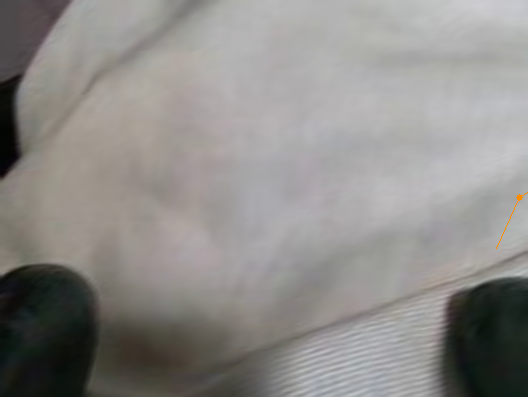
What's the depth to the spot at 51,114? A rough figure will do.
15 centimetres
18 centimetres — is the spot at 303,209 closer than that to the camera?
Yes
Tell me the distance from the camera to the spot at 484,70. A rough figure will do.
12 centimetres
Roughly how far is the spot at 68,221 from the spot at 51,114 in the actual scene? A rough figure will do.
4 centimetres
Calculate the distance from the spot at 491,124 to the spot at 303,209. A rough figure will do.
4 centimetres
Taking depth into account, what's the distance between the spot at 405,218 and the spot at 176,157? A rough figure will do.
4 centimetres
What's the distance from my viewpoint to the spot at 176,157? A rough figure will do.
12 centimetres
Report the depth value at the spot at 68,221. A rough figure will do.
12 centimetres
